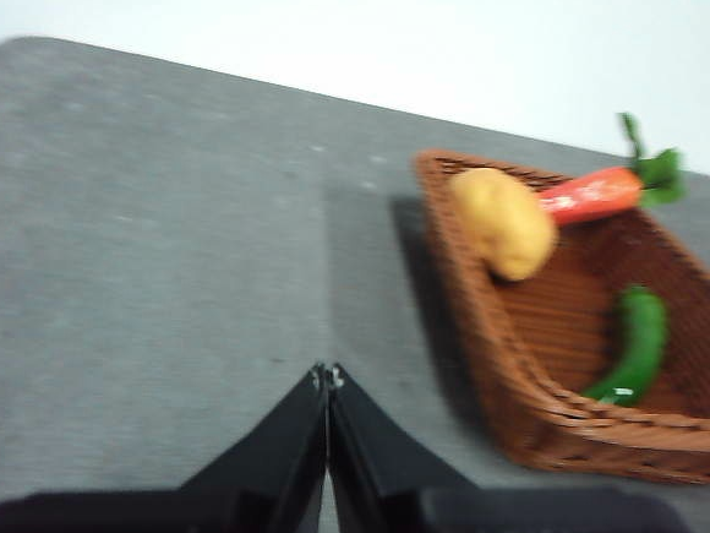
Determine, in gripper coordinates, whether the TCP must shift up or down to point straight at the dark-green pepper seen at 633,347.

Down

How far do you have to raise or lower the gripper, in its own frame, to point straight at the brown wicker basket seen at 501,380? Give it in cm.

Down: 6 centimeters

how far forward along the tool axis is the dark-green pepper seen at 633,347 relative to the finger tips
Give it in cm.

19 centimeters

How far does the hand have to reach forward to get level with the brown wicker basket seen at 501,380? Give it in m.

0.11 meters

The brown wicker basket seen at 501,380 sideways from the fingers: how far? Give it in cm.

Right: 8 centimeters

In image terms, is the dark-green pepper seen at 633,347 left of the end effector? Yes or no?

No

